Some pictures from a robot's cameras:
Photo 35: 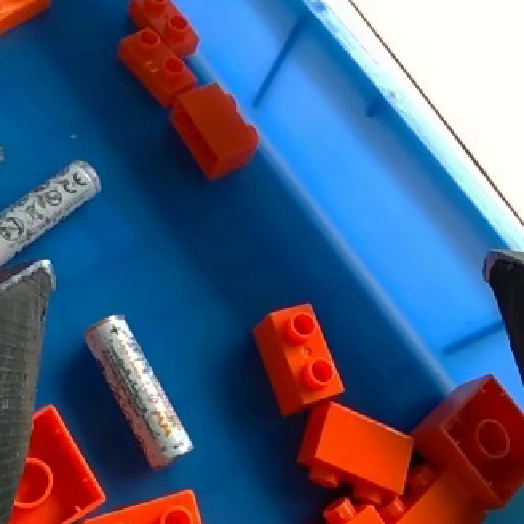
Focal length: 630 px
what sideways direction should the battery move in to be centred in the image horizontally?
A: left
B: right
B

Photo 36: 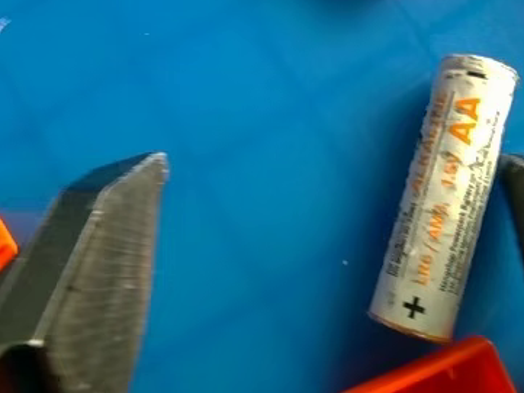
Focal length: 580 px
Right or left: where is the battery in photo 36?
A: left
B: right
B

